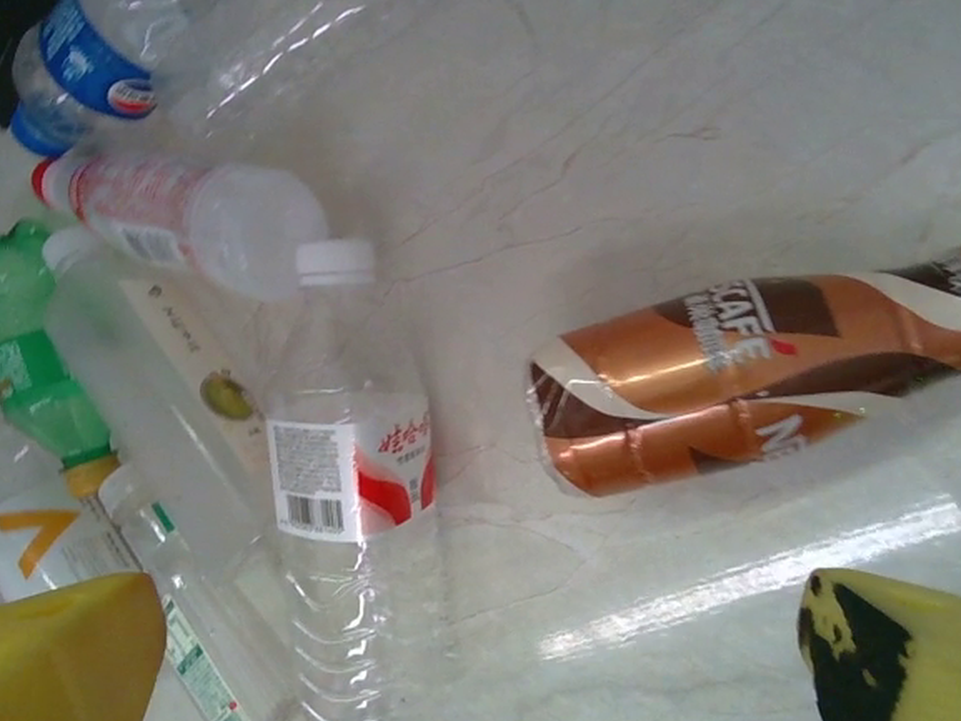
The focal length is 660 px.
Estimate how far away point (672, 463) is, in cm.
19.9
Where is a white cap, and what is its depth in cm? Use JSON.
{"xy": [330, 260], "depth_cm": 26.2}
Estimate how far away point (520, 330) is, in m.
0.276
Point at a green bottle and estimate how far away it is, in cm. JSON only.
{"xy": [0, 277], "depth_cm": 35.7}
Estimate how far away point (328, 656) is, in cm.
27.3
